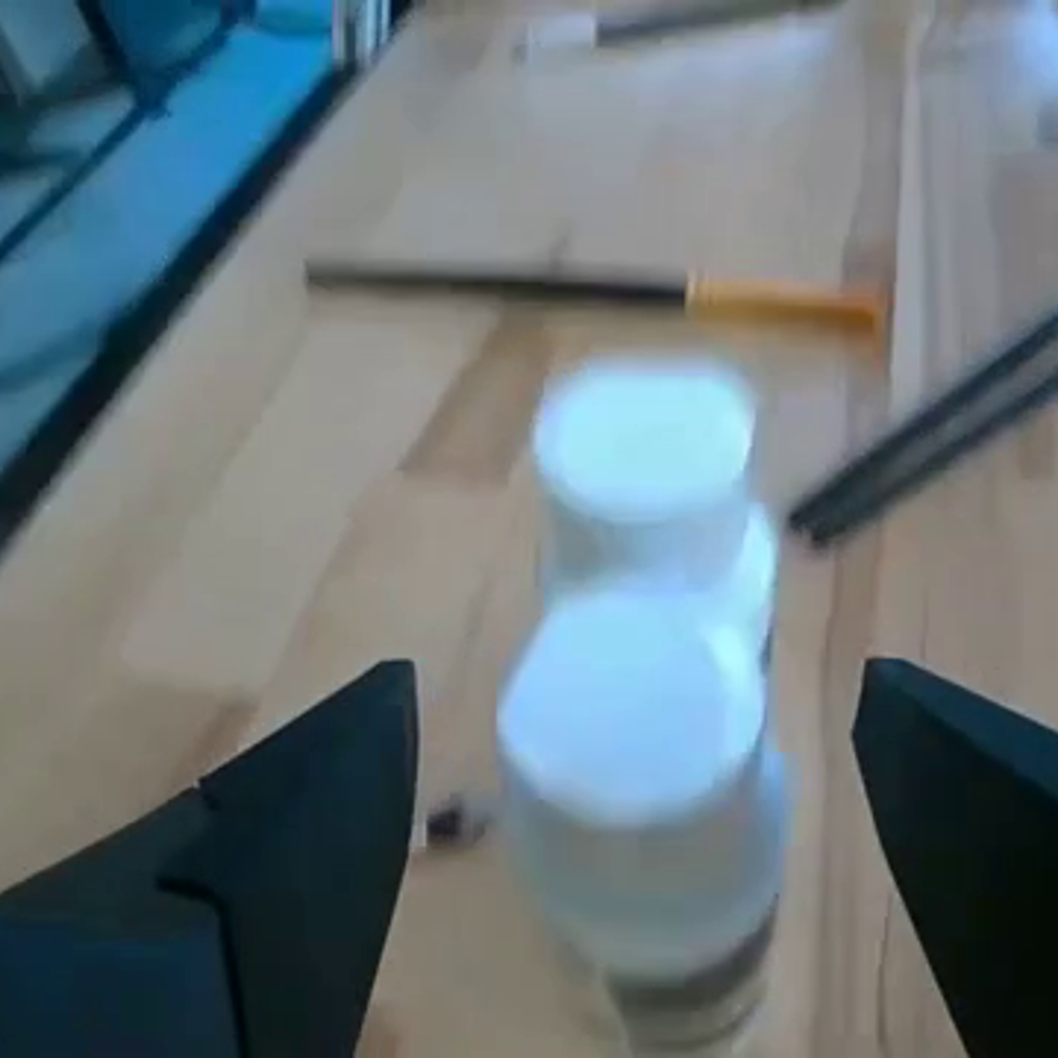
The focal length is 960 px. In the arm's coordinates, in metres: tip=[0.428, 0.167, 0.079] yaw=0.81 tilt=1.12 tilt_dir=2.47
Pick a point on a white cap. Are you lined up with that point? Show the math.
White cap: at (645, 421)
Spot straight below the gripper: (654, 689)
Gap right in the picture: about 0.003 m
Gap up in the picture: about 0.028 m
Picture right, in the arm's axes = (cos(yaw), sin(yaw)) = (cos(0.81), sin(0.81)) = (0.689, 0.724)
Picture up, in the arm's axes = (-sin(yaw), cos(yaw)) = (-0.724, 0.689)
Move = gap right * picture right + gap up * picture up = 0.003 * (0.689, 0.724) + 0.028 * (-0.724, 0.689) = (-0.018, 0.021) m
Target = tip + move = (0.428, 0.167) + (-0.018, 0.021) = (0.410, 0.188) m
Length of the move = sqrt((-0.018)^2 + 0.021^2) = 0.028 m
Lined up (within 0.02 m)? 0.028 >= 0.02, so no
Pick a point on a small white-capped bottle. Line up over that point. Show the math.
Small white-capped bottle: at (645, 765)
Spot straight below the gripper: (654, 689)
Gap right in the picture: about 0.000 m
Gap up in the picture: about -0.017 m
Picture right, in the arm's axes = (cos(yaw), sin(yaw)) = (cos(0.81), sin(0.81)) = (0.689, 0.724)
Picture up, in the arm's axes = (-sin(yaw), cos(yaw)) = (-0.724, 0.689)
Move = gap right * picture right + gap up * picture up = 0.000 * (0.689, 0.724) + (-0.017) * (-0.724, 0.689) = (0.012, -0.012) m
Target = tip + move = (0.428, 0.167) + (0.012, -0.012) = (0.440, 0.155) m
Length of the move = sqrt(0.012^2 + (-0.012)^2) = 0.017 m
Already lined up (within 0.02 m)? 0.017 < 0.02, so yes
